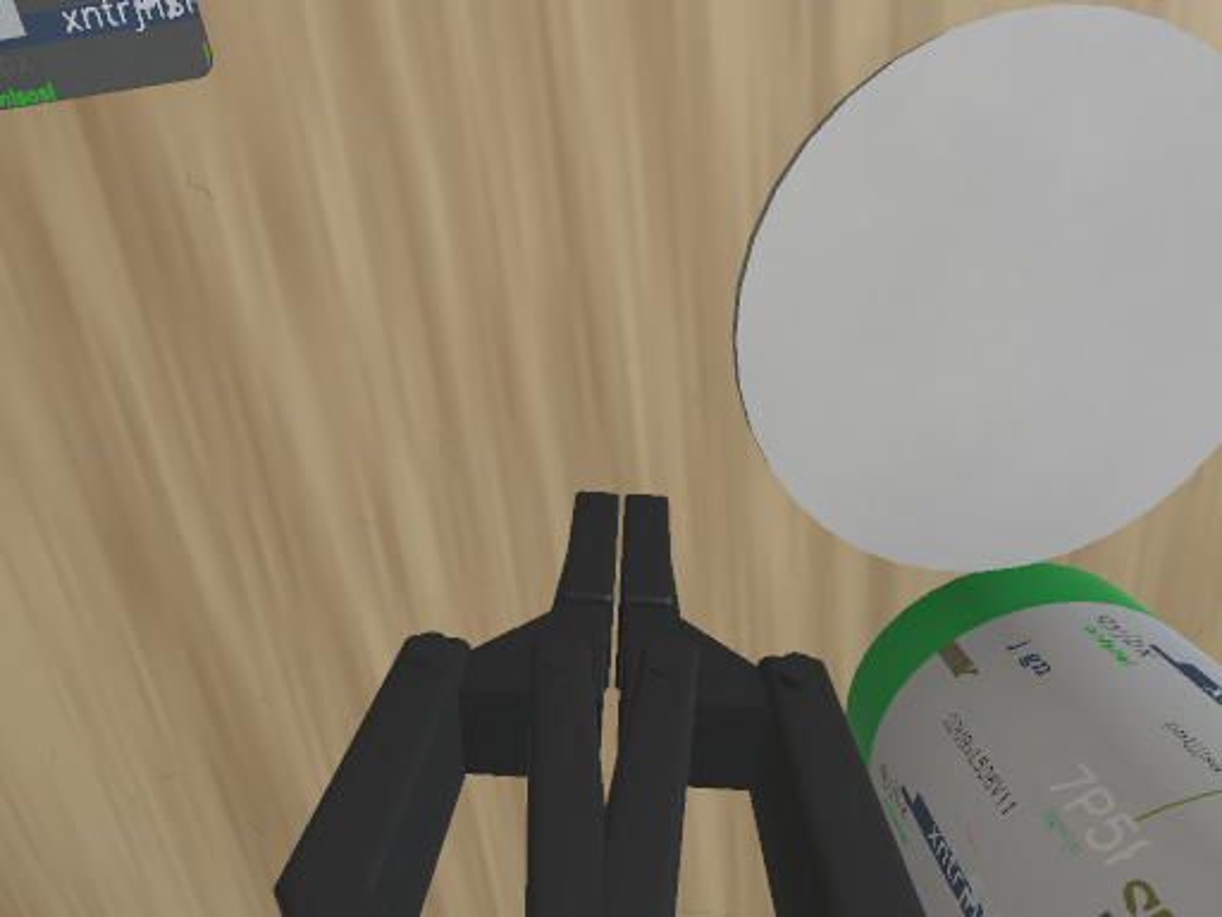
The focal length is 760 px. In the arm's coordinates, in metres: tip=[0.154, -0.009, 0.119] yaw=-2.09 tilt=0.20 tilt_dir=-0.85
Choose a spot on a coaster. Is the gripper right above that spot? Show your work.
Coaster: pixel (994, 292)
Where the gripper would land: (615, 487)
Error right in the picture: about 0.062 m
Error up in the picture: about 0.039 m
Picture right, in the arm's axes = (cos(yaw), sin(yaw)) = (cos(-2.09), sin(-2.09)) = (-0.496, -0.868)
Picture up, in the arm's axes = (-sin(yaw), cos(yaw)) = (0.868, -0.496)
Move = error right * picture right + error up * picture up = 0.062 * (-0.496, -0.868) + 0.039 * (0.868, -0.496) = (0.003, -0.073) m
Target = tip + move = (0.154, -0.009) + (0.003, -0.073) = (0.157, -0.082) m
Length of the move = sqrt(0.003^2 + (-0.073)^2) = 0.073 m
Lined up (within 0.02 m)? 0.073 >= 0.02, so no
